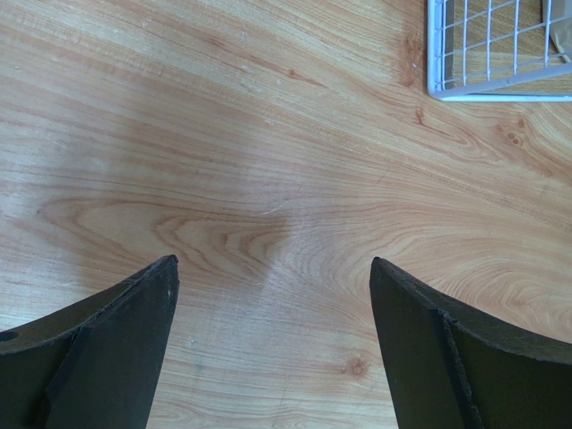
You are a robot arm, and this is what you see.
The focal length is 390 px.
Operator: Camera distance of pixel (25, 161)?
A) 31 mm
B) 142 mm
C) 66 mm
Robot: B)
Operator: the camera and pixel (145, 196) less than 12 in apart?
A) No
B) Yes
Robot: B)
